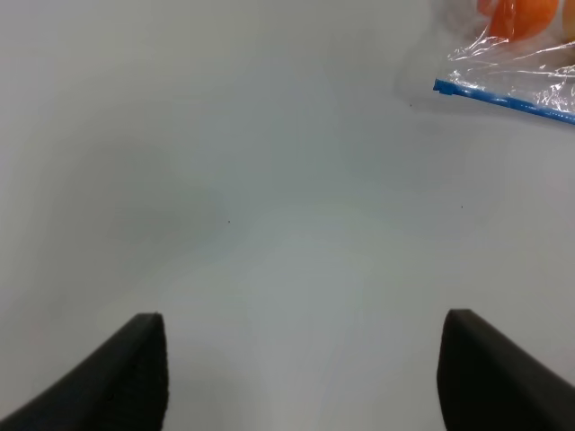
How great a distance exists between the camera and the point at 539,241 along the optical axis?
393 mm

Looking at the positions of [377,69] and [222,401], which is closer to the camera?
[222,401]

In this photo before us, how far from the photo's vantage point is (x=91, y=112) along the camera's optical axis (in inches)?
18.47

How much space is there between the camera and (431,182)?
424mm

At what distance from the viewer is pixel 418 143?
448mm

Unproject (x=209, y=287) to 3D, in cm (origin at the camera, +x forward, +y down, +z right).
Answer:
(37.4, 5.2, -5.2)

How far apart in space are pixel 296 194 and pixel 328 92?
0.389 ft

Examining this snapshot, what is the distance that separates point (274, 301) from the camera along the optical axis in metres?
0.368

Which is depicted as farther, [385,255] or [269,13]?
[269,13]

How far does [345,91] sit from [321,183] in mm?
109

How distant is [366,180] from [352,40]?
0.191m

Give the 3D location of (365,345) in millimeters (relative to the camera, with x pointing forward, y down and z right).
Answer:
(351, 85, 50)

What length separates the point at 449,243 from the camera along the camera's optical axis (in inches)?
15.48

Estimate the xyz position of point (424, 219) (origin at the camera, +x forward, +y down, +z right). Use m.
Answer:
(0.404, 0.005, 0.102)

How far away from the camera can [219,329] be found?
35.7cm

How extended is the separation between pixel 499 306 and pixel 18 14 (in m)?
0.525

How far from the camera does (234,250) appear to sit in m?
0.389

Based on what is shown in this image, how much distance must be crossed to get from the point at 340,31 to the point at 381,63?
67 millimetres

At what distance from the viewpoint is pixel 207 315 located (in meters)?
0.363

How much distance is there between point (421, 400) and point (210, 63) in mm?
348
